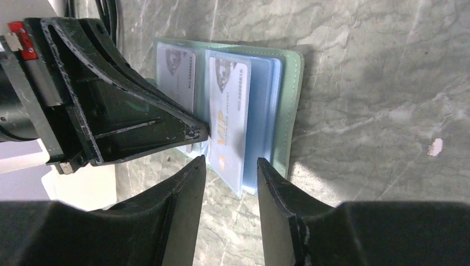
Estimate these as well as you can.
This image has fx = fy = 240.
### what depth is the card holder at pixel x=289, y=57 at
Answer in a sentence.
Along the camera's viewing axis, the card holder at pixel x=289, y=57 is 13.4 cm out.

### State whether the card holder at pixel x=289, y=57 appears left or right of the gripper. Answer in a sentence.
With the gripper as reference, the card holder at pixel x=289, y=57 sits to the right.

